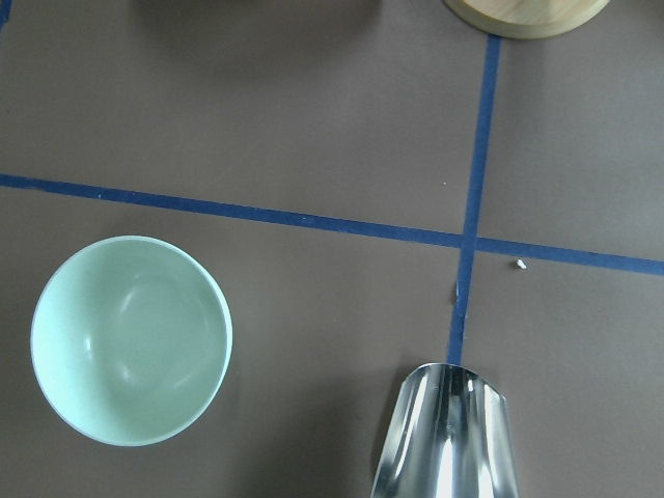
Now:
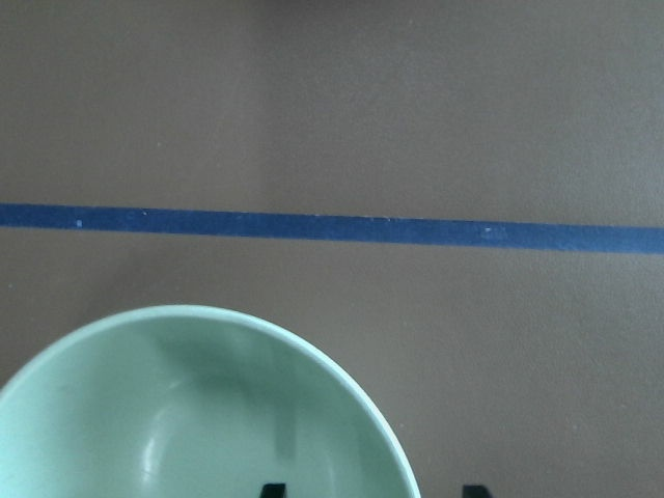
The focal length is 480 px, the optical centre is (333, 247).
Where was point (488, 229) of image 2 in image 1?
[304, 218]
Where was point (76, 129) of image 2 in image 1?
[102, 146]
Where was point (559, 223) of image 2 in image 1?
[340, 218]
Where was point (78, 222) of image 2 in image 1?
[99, 195]
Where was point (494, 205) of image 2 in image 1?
[309, 206]
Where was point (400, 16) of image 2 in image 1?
[274, 102]
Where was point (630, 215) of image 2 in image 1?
[375, 217]
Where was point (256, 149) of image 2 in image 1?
[193, 166]
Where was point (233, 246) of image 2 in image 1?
[177, 215]
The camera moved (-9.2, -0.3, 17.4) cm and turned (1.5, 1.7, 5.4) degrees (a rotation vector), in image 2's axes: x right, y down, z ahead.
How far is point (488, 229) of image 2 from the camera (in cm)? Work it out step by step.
Match in image 1: (304, 218)
Lens distortion: small
Without the rotation = (304, 218) rotated by (-1.5, -1.7, -5.4) degrees = (288, 234)
Disparity in x = 288 - 488 = -200 px
Pixels from centre = 288 - 333 = -45 px
Depth = (focal length * move right - pixels from centre * move ahead) / disparity = (480 * (-9.2) - (-45) * 17.4) / (-200) = (-4416 - (-783)) / (-200) = -3633 / (-200) = 18.2 cm
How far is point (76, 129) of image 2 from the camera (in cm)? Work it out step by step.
Match in image 1: (102, 146)
Lens distortion: small
Without the rotation = (102, 146) rotated by (-1.5, -1.7, -5.4) degrees = (77, 181)
Disparity in y = 181 - 129 = 52 px
Pixels from centre = 181 - 247 = -66 px
Depth = (focal length * move down - pixels from centre * move ahead) / disparity = (480 * (-0.3) - (-66) * 17.4) / 52 = (-144 - (-1148.4)) / 52 = 1004.4 / 52 = 19.3 cm
